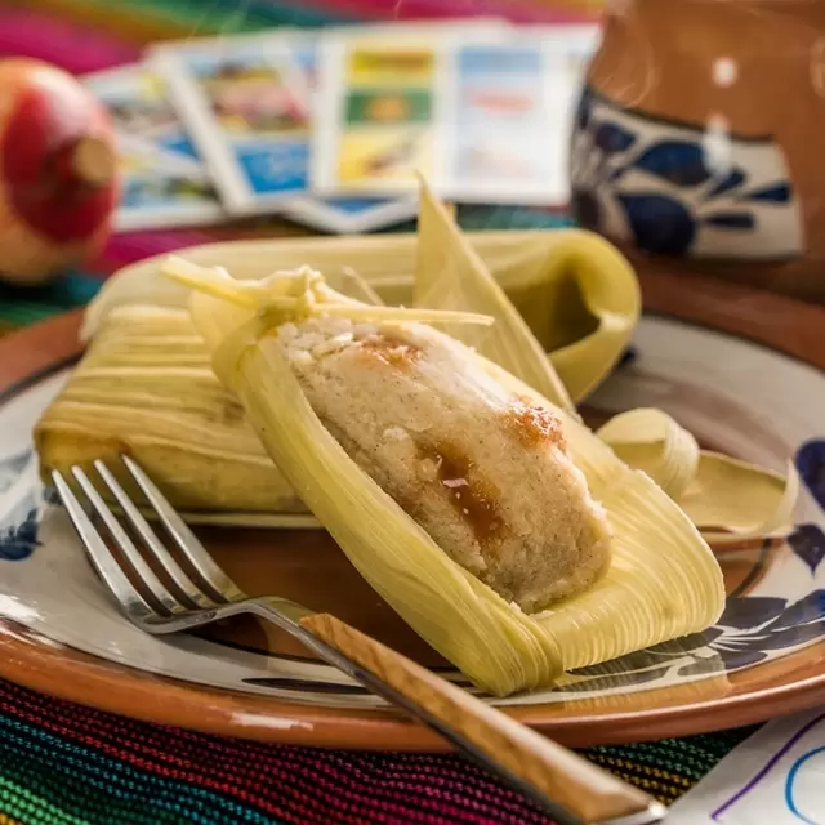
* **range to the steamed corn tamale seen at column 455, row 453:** 17.5 in
